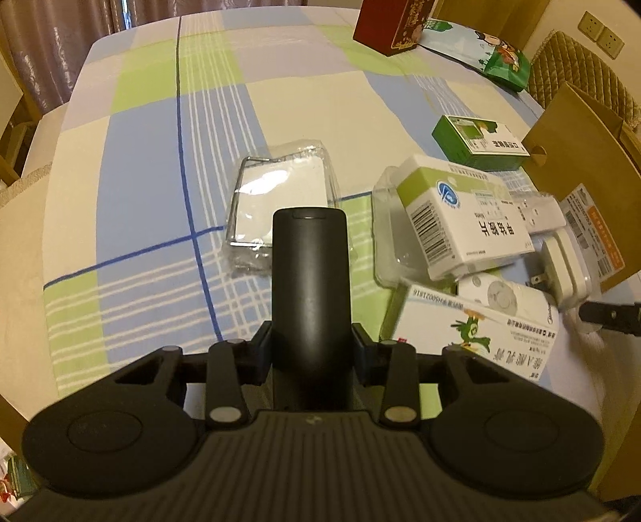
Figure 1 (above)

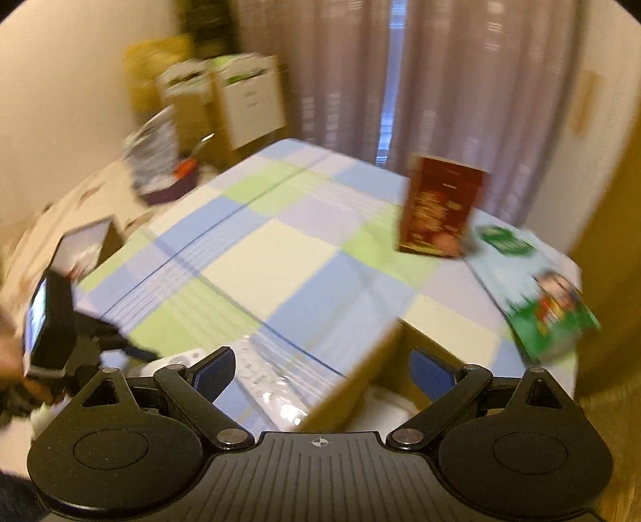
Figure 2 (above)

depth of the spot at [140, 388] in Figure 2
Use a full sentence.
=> From where the picture was taken, the spot at [140, 388] in Figure 2 is about 7.1 centimeters away.
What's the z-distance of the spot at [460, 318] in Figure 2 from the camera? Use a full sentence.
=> As far as I can tell, the spot at [460, 318] in Figure 2 is 38.2 centimeters from the camera.
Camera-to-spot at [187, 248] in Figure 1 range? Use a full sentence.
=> The camera's distance to the spot at [187, 248] in Figure 1 comes out to 18.2 centimeters.
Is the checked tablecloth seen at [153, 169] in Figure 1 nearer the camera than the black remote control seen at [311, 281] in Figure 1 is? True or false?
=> False.
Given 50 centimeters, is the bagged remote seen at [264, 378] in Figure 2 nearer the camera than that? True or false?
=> True.
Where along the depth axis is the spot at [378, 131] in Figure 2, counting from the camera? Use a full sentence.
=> The spot at [378, 131] in Figure 2 has a depth from the camera of 143.2 centimeters.
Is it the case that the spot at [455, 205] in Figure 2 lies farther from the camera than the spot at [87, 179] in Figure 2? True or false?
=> False.
